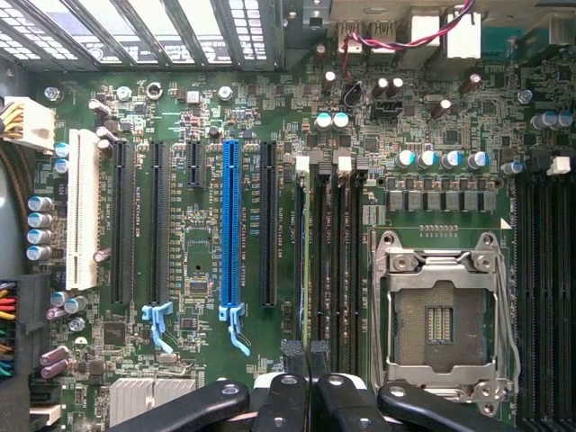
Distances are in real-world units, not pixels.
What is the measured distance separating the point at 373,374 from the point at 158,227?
145 mm

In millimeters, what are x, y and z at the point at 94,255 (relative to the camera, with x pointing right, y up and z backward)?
(-105, -19, -191)

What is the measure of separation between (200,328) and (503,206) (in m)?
0.186

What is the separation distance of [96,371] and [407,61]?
0.246m

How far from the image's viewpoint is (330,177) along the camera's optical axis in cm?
19.2

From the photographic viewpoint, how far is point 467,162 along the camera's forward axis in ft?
0.656

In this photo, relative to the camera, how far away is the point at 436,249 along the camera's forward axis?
0.199m

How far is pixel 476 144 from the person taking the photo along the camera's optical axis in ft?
0.662

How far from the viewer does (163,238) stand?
0.652ft

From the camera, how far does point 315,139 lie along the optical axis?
20.2 cm

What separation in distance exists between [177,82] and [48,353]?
167mm

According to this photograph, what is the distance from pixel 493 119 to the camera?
7.95 inches

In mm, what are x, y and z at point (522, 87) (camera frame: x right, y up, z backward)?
(136, 77, -203)

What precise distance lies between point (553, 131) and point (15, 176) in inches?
12.03

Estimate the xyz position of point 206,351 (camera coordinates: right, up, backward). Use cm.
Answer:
(-4.6, -7.4, -20.0)

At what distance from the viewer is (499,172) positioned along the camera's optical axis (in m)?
0.201

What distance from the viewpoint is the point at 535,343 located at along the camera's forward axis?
197 mm

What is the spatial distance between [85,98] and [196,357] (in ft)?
0.534
